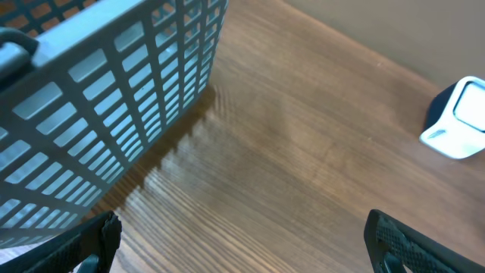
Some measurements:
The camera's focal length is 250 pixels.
Is the grey basket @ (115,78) within 5 centimeters of the gripper's line of approach? no
Teleop check — nudging the hand 18 centimeters forward, would it still be short of the grey basket? no
